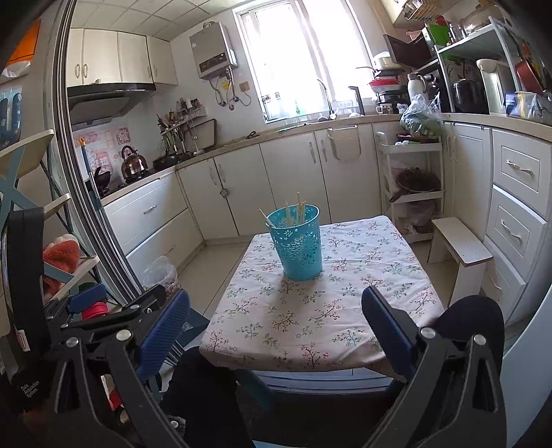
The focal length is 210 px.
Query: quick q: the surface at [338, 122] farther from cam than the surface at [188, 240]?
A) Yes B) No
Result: B
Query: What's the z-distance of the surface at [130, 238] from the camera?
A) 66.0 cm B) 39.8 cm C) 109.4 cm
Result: C
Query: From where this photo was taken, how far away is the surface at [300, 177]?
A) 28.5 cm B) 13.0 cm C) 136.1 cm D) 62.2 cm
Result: C
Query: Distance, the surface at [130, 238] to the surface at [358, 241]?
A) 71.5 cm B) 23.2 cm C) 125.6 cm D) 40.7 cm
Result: C
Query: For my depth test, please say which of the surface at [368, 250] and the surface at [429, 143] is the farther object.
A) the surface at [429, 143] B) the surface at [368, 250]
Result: A
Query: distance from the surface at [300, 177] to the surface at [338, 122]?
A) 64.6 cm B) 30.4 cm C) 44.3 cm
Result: C
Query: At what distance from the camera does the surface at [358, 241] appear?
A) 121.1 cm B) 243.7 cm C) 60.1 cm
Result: C
